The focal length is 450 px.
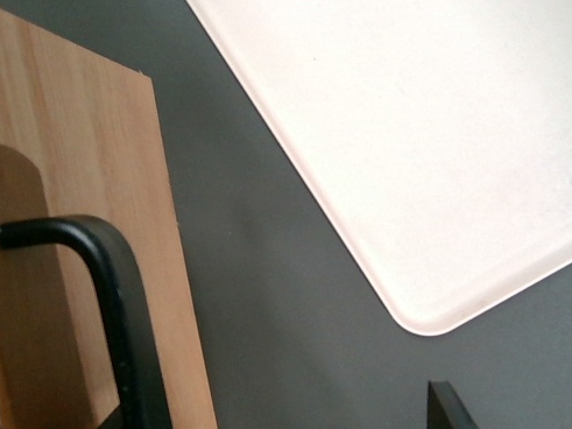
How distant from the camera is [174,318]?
213 mm

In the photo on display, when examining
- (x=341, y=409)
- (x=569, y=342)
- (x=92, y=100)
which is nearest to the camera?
(x=92, y=100)

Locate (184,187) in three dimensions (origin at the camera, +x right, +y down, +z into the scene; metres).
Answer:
(-0.090, -0.024, 0.410)

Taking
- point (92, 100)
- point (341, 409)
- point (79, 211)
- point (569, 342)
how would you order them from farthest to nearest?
point (341, 409), point (569, 342), point (92, 100), point (79, 211)

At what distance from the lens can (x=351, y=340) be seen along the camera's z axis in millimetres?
389

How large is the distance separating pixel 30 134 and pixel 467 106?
303 millimetres

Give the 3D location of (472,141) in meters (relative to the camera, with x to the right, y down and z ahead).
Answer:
(0.148, -0.058, 0.350)

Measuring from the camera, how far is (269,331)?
405 millimetres

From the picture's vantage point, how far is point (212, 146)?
0.40m

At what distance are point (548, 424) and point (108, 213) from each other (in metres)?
0.39

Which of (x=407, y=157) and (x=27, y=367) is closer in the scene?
(x=27, y=367)

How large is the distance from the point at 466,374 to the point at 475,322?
48 mm

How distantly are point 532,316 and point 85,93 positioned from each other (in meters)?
0.35

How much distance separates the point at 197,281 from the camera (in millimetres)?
417

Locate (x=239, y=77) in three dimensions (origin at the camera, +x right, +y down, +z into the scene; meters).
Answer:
(-0.038, -0.115, 0.386)

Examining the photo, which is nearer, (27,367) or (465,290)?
(27,367)

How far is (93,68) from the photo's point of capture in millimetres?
208

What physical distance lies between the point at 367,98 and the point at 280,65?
7.7 centimetres

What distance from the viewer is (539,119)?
33.7cm

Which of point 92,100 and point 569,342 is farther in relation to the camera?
point 569,342

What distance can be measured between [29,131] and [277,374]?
0.32 metres

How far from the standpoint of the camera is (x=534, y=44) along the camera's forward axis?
0.33 m

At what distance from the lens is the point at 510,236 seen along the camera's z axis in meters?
0.35
